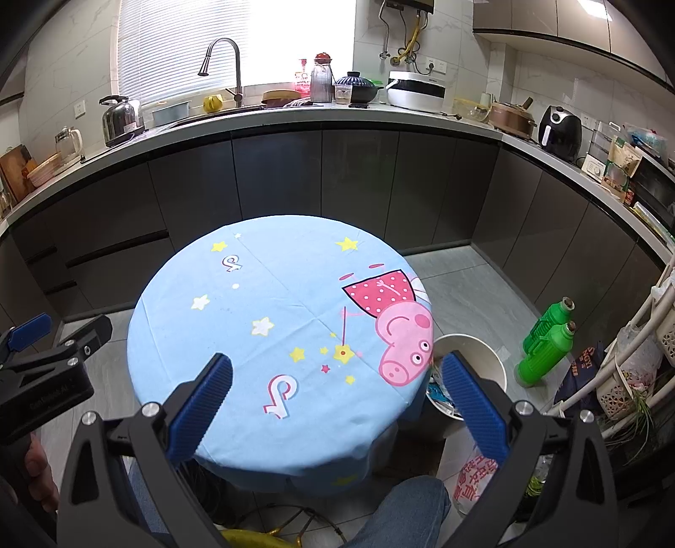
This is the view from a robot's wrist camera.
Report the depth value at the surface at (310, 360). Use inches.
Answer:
About 13.9 in.
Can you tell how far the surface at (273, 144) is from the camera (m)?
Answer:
About 0.836 m.
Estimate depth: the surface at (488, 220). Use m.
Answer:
About 1.380 m.
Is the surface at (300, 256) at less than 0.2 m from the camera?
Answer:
Nope.
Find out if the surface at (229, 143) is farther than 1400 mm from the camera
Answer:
Nope.
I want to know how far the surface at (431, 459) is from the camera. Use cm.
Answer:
About 50.9 cm.
